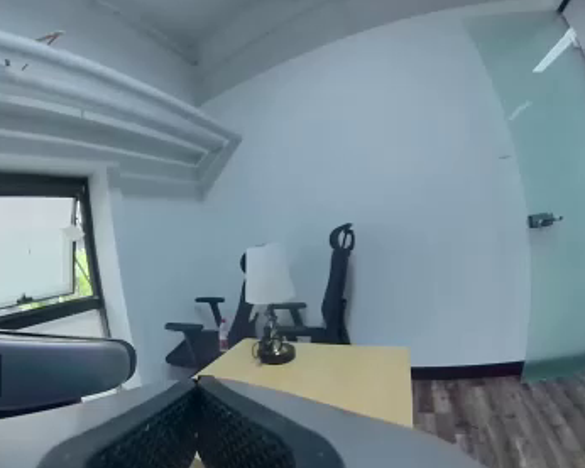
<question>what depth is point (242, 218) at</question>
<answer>2.152 m</answer>
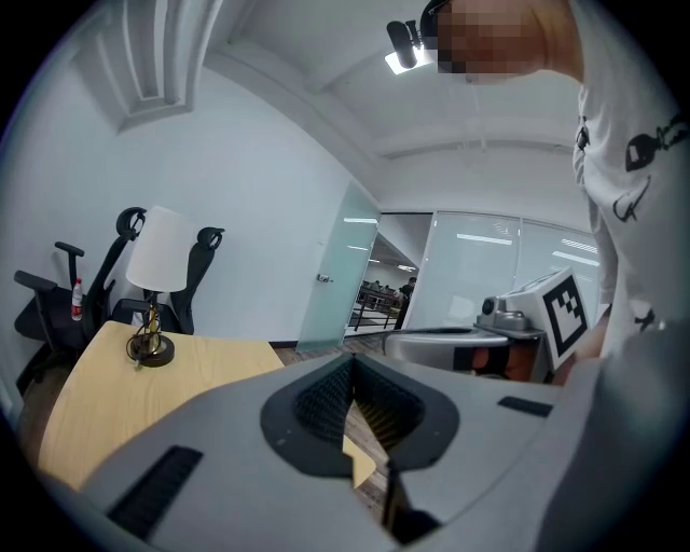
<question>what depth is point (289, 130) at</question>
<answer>1.351 m</answer>
